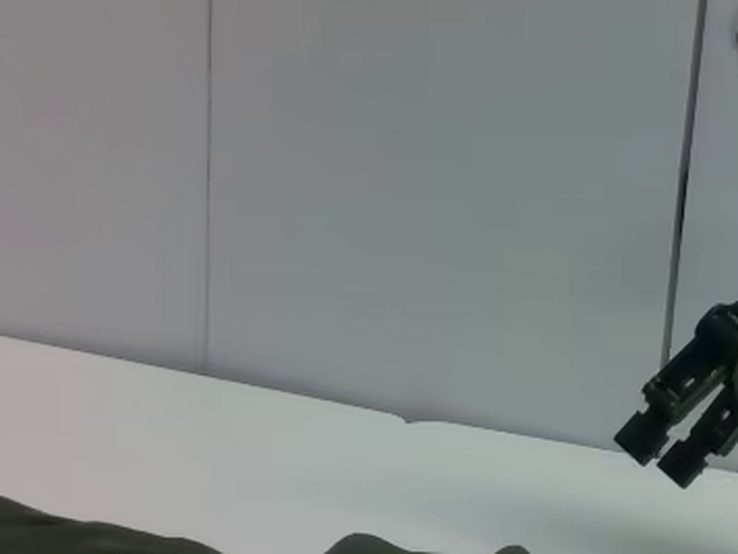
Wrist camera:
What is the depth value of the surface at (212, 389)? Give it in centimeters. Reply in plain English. The distance from the camera to the surface at (212, 389) is 96.3 cm.
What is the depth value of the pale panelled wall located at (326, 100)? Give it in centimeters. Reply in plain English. The distance from the camera to the pale panelled wall located at (326, 100) is 92.2 cm.
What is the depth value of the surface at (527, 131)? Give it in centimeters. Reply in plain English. The distance from the camera to the surface at (527, 131) is 85.6 cm.
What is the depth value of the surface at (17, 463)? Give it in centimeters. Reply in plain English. The distance from the camera to the surface at (17, 463) is 76.8 cm.
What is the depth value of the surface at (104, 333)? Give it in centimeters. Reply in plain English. The distance from the camera to the surface at (104, 333) is 104.3 cm.
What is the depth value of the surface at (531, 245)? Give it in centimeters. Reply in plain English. The distance from the camera to the surface at (531, 245) is 86.5 cm.
